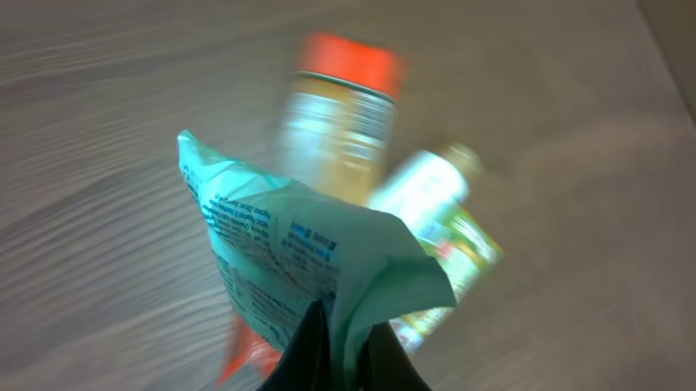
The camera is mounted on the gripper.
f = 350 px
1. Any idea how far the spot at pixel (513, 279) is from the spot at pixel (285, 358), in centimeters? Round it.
About 34 cm.
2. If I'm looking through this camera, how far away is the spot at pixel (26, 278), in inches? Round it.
About 11 in.
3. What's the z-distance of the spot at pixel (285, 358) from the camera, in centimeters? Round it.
About 6 cm.
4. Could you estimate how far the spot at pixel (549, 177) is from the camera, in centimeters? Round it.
About 37 cm.
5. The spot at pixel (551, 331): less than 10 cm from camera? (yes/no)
No.
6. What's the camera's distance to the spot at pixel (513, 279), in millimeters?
About 350 mm.
